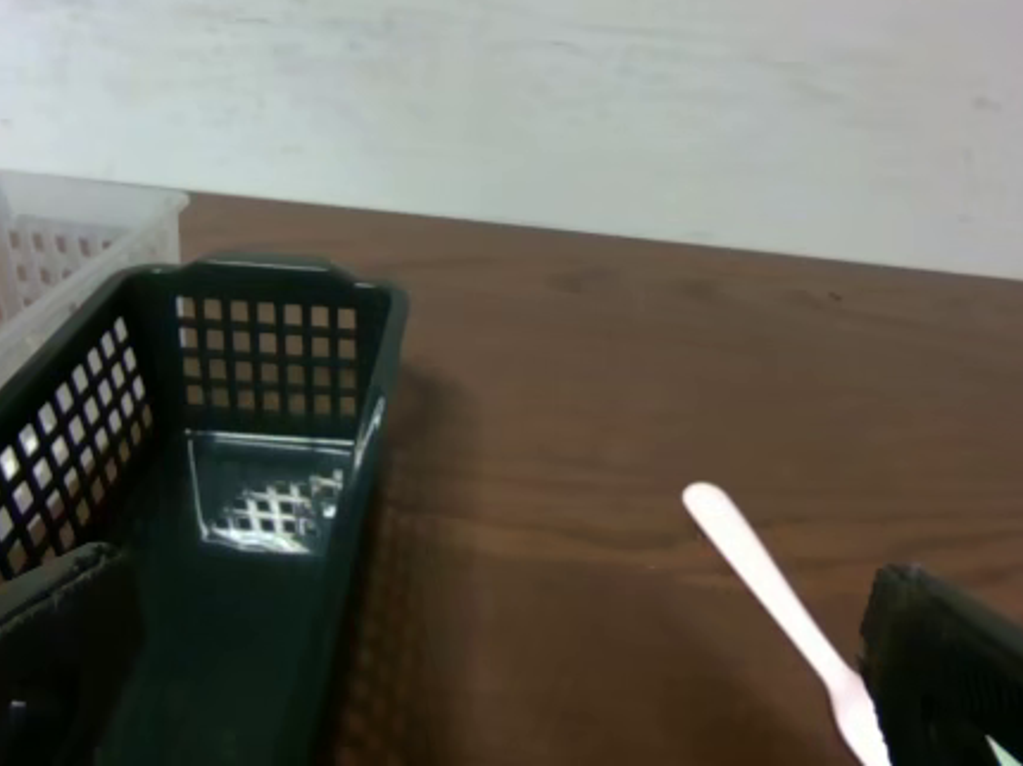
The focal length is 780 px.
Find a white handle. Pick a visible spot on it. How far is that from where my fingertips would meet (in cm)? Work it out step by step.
Where the fingertips would meet: pixel (493, 618), depth ≈ 9.5 cm
White handle: pixel (705, 500), depth ≈ 35.9 cm
Forward = object depth - fingertip depth = 35.9 - 9.5 = 26.4 cm
Right of the fingertips ≈ 9.8 cm
Down from the fingertips ≈ 4.2 cm
Total distance = √(forward² + right² + down²) = √(26.4² + 9.8² + 4.2²) = 28.5 cm
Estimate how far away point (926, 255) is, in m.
0.586
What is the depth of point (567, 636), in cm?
29.2
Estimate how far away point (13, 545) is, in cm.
28.1
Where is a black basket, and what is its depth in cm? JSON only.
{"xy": [177, 436], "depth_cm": 37.5}
